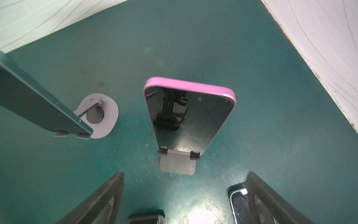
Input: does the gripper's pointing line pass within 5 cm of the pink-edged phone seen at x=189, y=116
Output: Yep.
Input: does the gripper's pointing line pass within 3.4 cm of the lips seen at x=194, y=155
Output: Nope.
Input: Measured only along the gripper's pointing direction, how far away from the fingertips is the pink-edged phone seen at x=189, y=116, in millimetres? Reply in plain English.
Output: For the fingertips to be even with the pink-edged phone seen at x=189, y=116, the arm must advance 36 mm.
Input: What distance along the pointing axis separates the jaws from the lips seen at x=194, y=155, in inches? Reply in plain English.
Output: In the gripper's forward direction, the gap from the tips to the lips seen at x=194, y=155 measures 3.5 in.
